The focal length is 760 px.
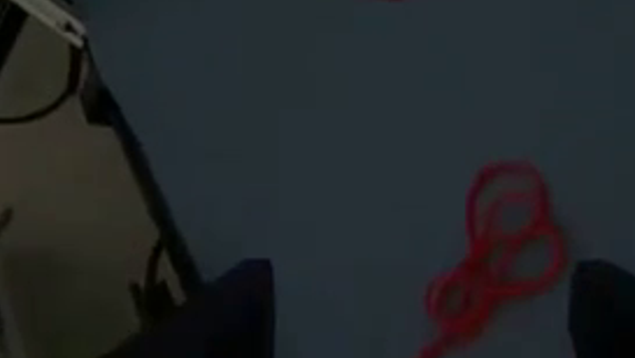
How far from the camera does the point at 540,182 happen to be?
31.8cm

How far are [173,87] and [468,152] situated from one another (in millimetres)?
247

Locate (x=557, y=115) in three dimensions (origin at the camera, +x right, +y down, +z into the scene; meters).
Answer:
(0.102, -0.027, 0.316)

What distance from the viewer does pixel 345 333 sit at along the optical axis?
0.386 metres

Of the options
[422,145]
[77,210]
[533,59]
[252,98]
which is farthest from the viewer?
[77,210]

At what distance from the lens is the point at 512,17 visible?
337 mm

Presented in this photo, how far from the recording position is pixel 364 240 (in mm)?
385

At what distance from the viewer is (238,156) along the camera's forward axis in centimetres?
46.4

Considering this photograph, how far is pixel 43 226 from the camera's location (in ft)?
7.826

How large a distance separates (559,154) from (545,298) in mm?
60

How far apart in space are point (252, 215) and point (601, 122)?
21.6cm

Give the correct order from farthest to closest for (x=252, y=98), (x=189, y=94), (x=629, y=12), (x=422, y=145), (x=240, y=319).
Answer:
(x=189, y=94) → (x=252, y=98) → (x=422, y=145) → (x=629, y=12) → (x=240, y=319)

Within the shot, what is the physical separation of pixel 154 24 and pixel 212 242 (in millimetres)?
176

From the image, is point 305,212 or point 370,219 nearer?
point 370,219

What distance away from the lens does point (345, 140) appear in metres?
0.403

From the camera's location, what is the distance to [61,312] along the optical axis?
7.350 ft

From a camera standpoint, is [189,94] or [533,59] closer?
[533,59]

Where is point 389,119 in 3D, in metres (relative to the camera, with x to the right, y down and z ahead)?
(0.037, -0.030, 0.382)

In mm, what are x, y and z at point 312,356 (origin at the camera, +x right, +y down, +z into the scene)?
(-2, 93, 400)

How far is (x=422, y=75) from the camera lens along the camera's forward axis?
1.216 ft

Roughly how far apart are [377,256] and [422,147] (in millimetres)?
59

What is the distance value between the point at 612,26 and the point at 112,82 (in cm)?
39.0

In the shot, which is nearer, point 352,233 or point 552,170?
point 552,170
